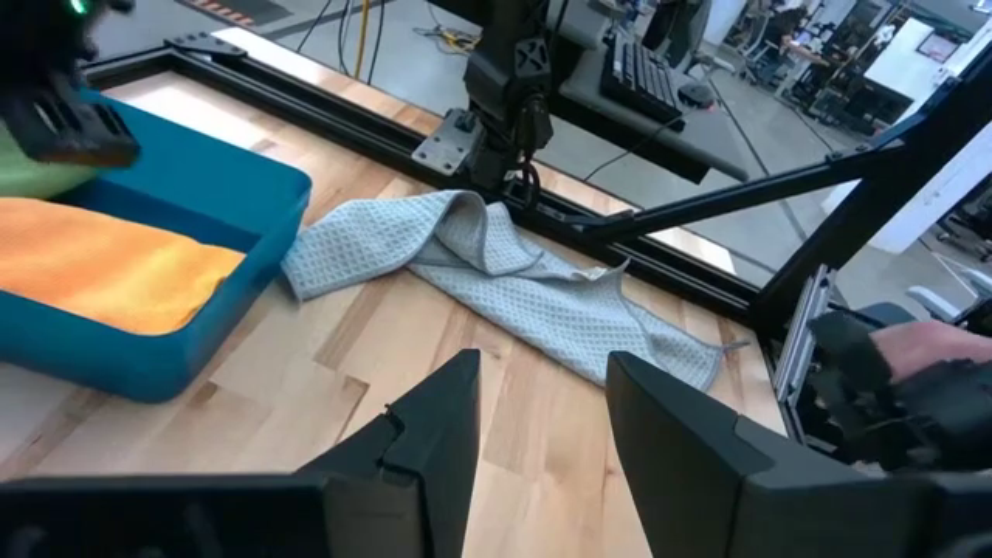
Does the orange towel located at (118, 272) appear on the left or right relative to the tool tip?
left

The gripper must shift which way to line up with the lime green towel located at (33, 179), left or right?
left

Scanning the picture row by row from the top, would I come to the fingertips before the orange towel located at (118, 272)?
no

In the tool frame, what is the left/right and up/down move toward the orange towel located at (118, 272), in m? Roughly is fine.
left: 0.24 meters, then down: 0.04 meters

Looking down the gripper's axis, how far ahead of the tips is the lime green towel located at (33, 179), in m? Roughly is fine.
0.22 meters

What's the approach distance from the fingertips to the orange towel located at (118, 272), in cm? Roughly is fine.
18 centimeters

